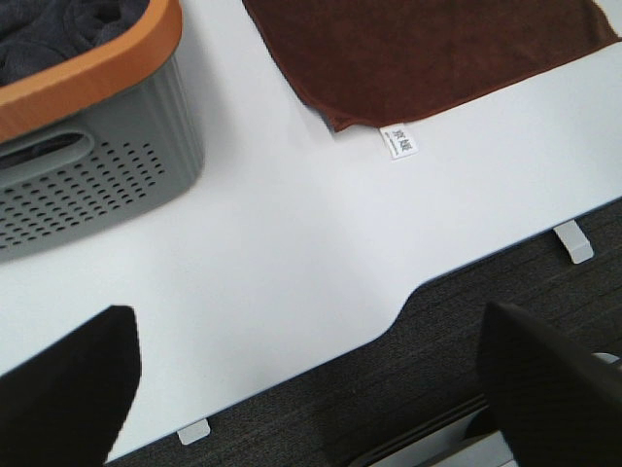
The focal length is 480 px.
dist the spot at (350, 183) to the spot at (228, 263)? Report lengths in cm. Around 12.5 centimetres
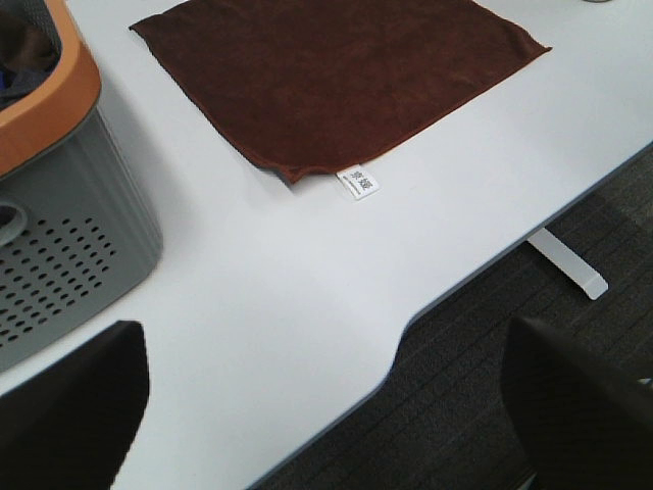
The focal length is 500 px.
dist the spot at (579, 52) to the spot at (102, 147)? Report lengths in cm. Around 48.5 centimetres
